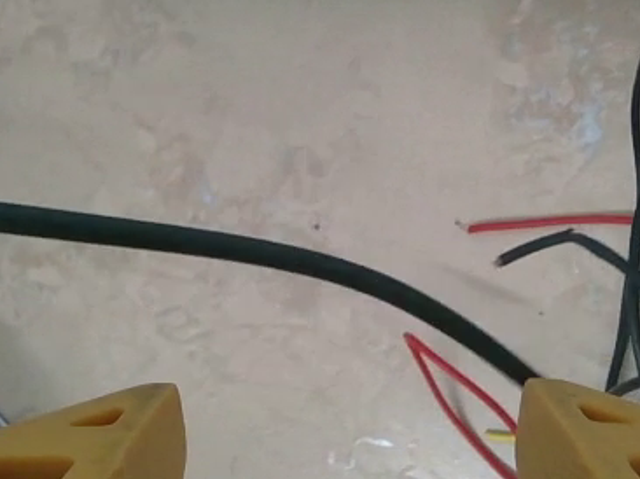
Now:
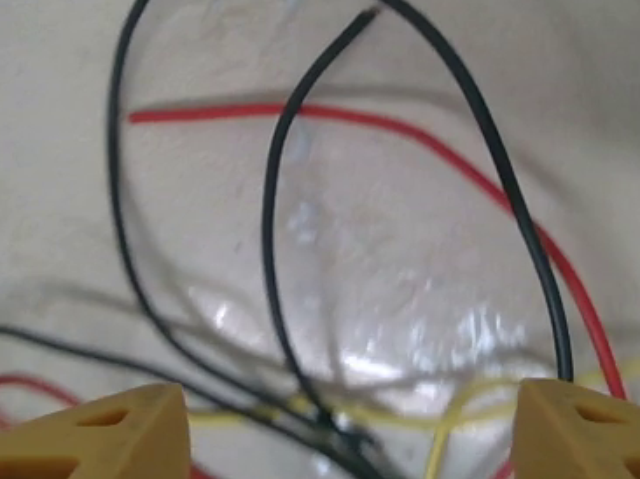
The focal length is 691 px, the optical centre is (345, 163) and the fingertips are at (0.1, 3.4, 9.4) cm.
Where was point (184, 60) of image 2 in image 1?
[512, 188]
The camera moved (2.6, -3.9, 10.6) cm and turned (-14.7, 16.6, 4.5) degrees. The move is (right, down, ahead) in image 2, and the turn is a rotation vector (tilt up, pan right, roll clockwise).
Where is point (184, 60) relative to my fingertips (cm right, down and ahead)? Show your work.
In image 1: (512, 188)
Lens distortion: small
With the camera's turn undone = (512, 188) rotated by (14.7, -16.6, -4.5) degrees = (304, 3)
Shift in x = 304 - 184 = 120 px
Pixels from centre = 304 - 345 = -41 px
Depth = (focal length · move right - pixels from centre · move ahead) / shift = (691 · 2.6 - (-41) · 10.6) / 120 = (1796.6 - (-434.6)) / 120 = 2231.2 / 120 = 18.6 cm
Right of the camera = (x - centre x) · depth / focal length = (184 - 345) · 18.6 / 691 = -4.3 cm
Down from the camera = (y - centre y) · depth / focal length = (60 - 163) · 18.6 / 691 = -2.8 cm
From the fingertips = (right, down, depth) - fingertips = (-4.3, -2.8, 18.6) - (0.1, 3.4, 9.4) = (-4.4, -6.2, 9.2) cm
Between the fingers? no
